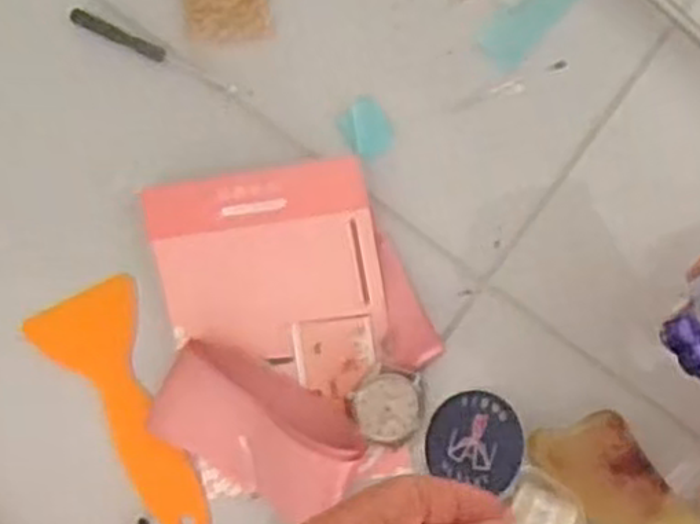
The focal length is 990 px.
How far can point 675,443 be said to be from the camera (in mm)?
419

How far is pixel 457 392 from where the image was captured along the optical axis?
0.433 metres

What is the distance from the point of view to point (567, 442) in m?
0.424

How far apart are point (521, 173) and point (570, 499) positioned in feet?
0.470

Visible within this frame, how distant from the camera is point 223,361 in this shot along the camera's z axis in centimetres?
42.8

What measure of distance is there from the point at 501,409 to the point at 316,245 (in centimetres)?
10.6

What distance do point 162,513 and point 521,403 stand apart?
17.2cm

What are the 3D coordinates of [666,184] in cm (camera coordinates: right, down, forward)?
(13.5, -3.3, 41.7)

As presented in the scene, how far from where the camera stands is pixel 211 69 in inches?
17.45

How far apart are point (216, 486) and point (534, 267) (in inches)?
6.90

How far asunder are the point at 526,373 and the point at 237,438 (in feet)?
0.429

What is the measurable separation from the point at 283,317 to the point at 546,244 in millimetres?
119

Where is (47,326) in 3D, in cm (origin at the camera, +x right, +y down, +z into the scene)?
(-13.5, 3.0, 45.6)

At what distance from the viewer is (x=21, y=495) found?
0.465m

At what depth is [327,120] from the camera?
43.4 centimetres

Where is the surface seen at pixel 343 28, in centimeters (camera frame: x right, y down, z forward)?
(-0.2, -9.9, 43.4)

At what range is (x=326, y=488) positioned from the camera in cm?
42.4

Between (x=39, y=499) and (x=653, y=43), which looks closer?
(x=653, y=43)

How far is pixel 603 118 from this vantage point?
0.421 meters

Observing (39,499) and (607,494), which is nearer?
(607,494)
